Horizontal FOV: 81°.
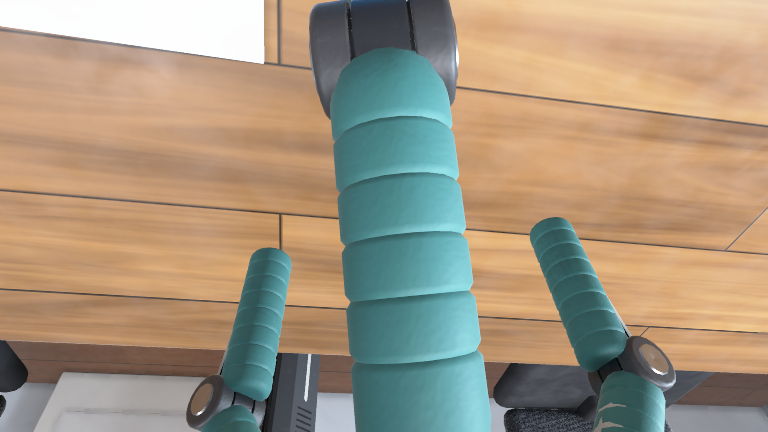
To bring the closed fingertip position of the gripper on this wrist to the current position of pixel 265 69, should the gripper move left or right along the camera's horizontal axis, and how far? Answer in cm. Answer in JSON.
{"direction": "left", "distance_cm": 8.6}

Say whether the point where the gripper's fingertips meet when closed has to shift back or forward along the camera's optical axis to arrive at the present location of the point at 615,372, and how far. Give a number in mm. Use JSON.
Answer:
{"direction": "back", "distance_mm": 20}

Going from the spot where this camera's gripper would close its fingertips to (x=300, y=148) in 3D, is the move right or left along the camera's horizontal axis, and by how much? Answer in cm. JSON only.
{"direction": "left", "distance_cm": 7.1}

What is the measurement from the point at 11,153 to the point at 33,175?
0.022 metres

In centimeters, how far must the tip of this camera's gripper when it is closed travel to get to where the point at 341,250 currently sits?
31.3

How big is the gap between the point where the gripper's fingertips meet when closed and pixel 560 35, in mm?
230

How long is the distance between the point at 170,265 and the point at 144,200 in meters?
0.086

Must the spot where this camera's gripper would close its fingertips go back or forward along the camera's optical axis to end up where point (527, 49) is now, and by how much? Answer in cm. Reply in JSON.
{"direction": "forward", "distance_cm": 17.4}

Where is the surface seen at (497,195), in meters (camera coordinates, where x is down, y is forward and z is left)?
(-0.018, 0.397, -0.100)

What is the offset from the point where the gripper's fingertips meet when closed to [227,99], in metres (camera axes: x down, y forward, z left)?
(-0.075, 0.191, 0.117)

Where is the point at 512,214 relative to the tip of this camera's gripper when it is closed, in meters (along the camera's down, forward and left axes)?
(0.007, 0.281, -0.112)

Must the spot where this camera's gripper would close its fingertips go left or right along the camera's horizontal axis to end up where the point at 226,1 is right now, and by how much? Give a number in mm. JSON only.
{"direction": "left", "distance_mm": 101}

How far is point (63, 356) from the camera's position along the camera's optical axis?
1.939m

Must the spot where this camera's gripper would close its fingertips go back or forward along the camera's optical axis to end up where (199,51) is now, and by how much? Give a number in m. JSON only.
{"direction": "forward", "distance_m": 0.163}

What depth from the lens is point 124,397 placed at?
197.8 cm

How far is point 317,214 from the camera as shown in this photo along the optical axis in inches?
15.92

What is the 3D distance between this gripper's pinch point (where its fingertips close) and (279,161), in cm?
25.0

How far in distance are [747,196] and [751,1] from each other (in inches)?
7.59

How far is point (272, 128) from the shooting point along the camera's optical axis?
34.1 cm

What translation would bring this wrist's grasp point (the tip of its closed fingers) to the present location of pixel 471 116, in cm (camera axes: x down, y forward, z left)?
(-6.7, 20.8, -6.1)
